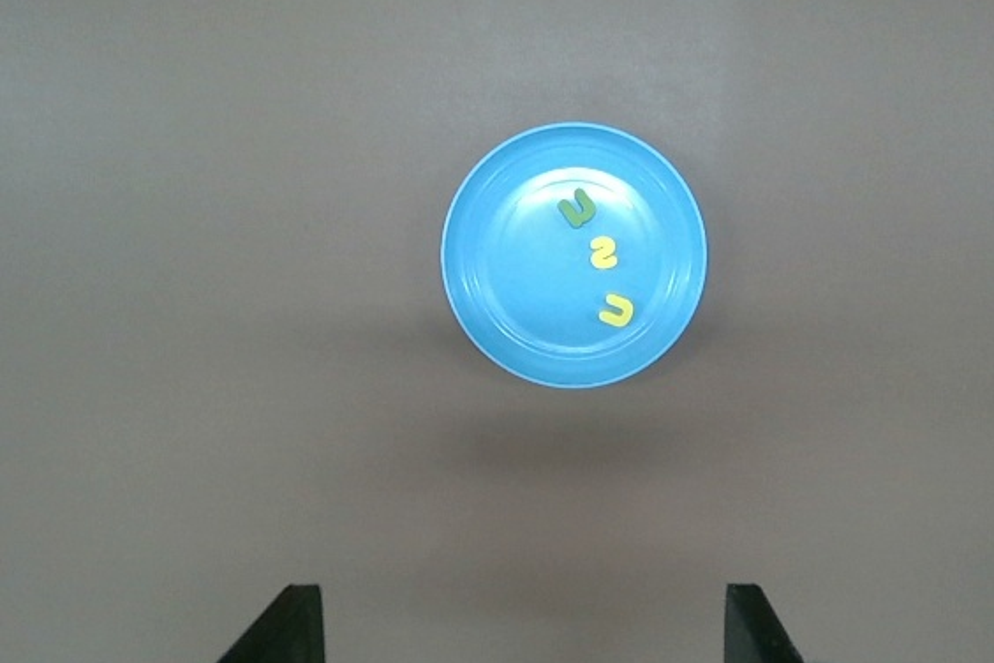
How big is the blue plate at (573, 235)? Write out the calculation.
Physical size ≈ 19.5 cm
Edges: (574, 124), (574, 387)
Apparent size = 387 − 124 = 263 px
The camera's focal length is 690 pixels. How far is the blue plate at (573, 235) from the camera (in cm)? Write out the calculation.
Depth = focal length × physical size ÷ apparent size = 690 × 19.5 ÷ 263 = 51.2 cm
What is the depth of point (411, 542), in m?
0.580
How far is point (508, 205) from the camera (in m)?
0.515
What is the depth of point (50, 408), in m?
0.554
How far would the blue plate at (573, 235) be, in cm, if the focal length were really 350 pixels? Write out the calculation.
Depth = focal length × physical size ÷ apparent size = 350 × 19.5 ÷ 263 = 26.0 cm
